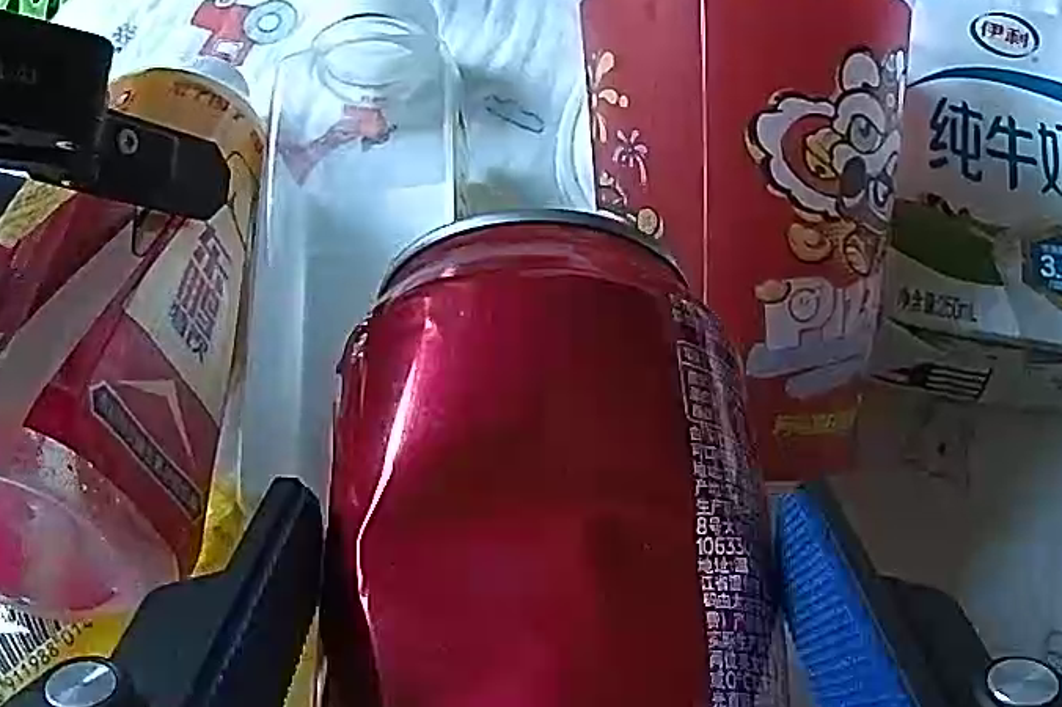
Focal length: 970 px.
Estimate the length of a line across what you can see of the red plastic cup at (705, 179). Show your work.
Real size ≈ 6.4 cm
Opposite edges: (590, 161), (889, 210)
Size in pixels = √((889 − 590)² + (210 − 161)²) = 303 px
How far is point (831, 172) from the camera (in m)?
0.184
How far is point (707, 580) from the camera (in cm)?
10.7
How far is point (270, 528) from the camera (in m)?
0.107
